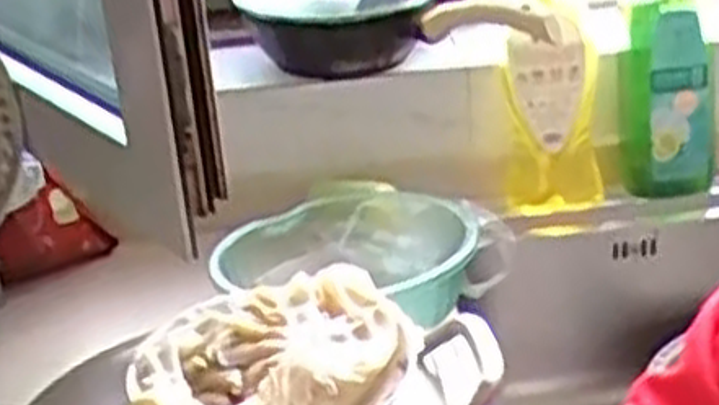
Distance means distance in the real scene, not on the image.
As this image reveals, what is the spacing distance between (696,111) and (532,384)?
30.1cm

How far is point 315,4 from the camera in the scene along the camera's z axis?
1.055 m

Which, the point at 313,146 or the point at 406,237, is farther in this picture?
the point at 313,146

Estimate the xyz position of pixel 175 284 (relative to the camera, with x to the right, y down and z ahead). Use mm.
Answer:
(-180, 81, 1138)

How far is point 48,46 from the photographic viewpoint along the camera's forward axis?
997 millimetres

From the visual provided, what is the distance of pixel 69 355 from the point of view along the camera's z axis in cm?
105.4

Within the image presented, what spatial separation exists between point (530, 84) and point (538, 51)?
3.1 cm

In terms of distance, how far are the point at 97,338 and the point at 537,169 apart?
0.442 m

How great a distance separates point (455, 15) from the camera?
1.051 m

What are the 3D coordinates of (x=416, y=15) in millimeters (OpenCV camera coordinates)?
(52, -169, 1036)

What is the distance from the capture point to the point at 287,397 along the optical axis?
66.1 cm

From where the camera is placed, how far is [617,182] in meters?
1.088

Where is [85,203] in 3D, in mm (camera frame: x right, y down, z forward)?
(-248, 1, 1059)

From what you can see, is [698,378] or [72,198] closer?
[698,378]

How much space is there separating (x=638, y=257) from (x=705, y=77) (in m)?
0.182

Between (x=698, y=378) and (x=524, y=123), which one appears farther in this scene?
(x=524, y=123)

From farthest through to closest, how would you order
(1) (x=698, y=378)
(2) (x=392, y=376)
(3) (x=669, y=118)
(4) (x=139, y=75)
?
(3) (x=669, y=118) > (4) (x=139, y=75) > (2) (x=392, y=376) > (1) (x=698, y=378)

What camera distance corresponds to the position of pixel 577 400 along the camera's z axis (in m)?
1.072

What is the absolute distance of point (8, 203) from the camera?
3.047 ft

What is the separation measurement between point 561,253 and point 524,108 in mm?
139

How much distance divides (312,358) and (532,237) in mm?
401

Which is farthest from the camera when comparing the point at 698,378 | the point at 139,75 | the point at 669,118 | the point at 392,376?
the point at 669,118

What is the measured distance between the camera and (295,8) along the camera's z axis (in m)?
1.035
